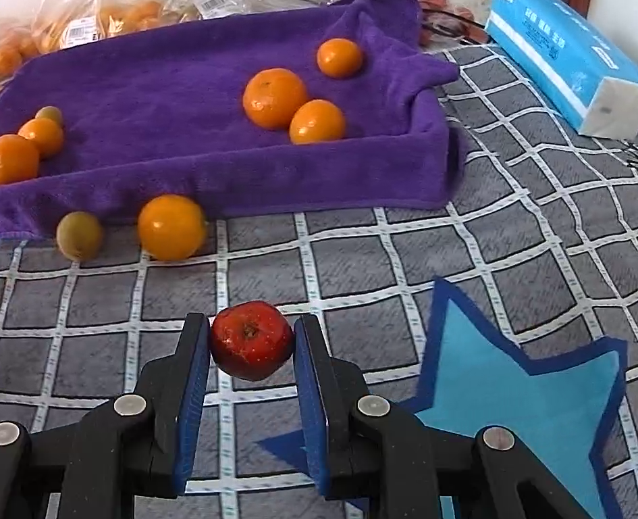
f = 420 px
which is nearer, the point at (127, 109) or the point at (368, 445) point at (368, 445)
Is the point at (493, 89) out past 700 mm from the camera? True or false? false
Need the closer of the point at (238, 481) and the point at (433, 186) to the camera. point at (238, 481)
How far does the camera sit from the point at (410, 184)? Use millimetres. Leave out the unit. 214
